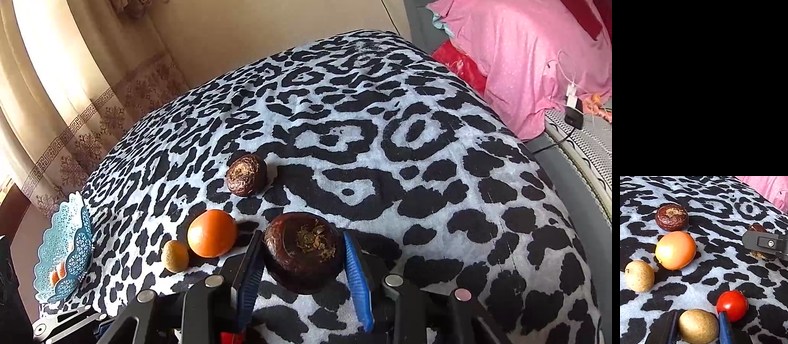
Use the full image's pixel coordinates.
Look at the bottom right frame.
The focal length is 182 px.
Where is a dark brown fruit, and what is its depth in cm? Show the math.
Pixel: (671, 217)
Endpoints: (654, 217), (688, 217)
Span in pixels = 688 - 654 = 34 px
Real span ≈ 4.2 cm
Depth = focal length × real span / span in pixels = 182 × 4.2 / 34 = 22.5 cm
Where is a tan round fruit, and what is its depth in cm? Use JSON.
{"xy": [698, 326], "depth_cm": 10.8}
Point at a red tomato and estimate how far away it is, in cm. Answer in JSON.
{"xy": [732, 306], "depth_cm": 14.9}
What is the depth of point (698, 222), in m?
0.245
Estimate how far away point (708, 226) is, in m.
0.246
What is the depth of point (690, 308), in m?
0.161
